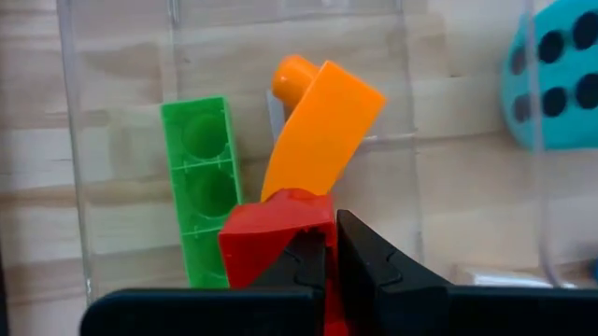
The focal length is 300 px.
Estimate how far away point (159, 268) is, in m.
0.186
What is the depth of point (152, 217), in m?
0.185
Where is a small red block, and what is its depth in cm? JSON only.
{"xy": [271, 233], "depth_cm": 8.7}
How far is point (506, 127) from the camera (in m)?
0.200
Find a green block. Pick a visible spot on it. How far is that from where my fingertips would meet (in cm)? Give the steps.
Where the fingertips would meet: pixel (329, 223), depth ≈ 11.0 cm
Green block: pixel (201, 187), depth ≈ 15.4 cm
Ahead = object depth - fingertip depth = 15.4 - 11.0 = 4.4 cm
Right of the fingertips ≈ -6.1 cm
Down from the fingertips ≈ -1.1 cm
Distance = sqrt(ahead^2 + right^2 + down^2) = sqrt(4.4^2 + (-6.1)^2 + (-1.1)^2) = 7.6 cm
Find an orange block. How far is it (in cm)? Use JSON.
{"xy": [322, 131], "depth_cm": 15.4}
